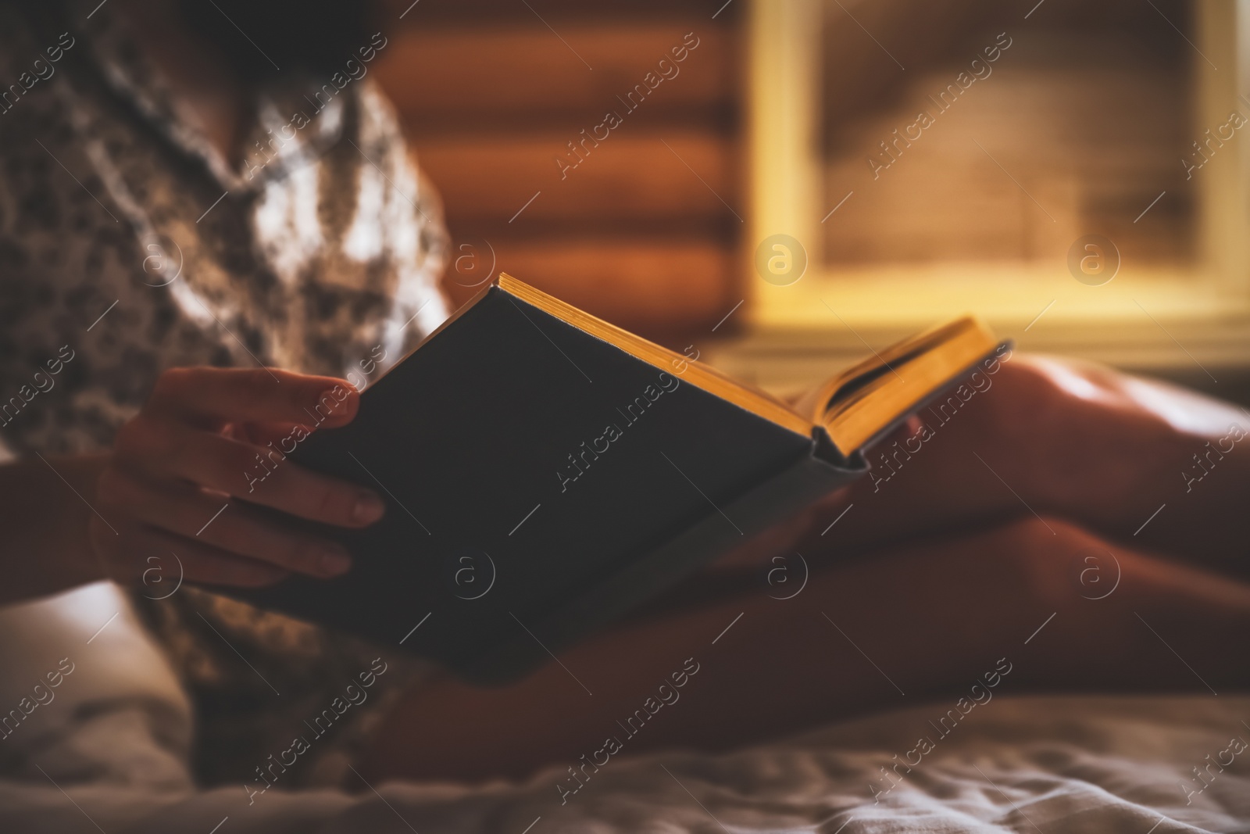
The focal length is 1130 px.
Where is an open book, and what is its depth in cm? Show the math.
Position in the image: (574, 475)
Edges: (237, 594), (993, 350)
Span in the image = √((993 − 237)² + (594 − 350)²) = 794 px
Physical span ≈ 27.0 cm
Distance from the camera = focal length × physical span / span in the image = 1130 × 27.0 / 794 = 38.4 cm
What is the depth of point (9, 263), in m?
0.563
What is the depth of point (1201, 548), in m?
0.536
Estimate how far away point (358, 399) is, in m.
0.338
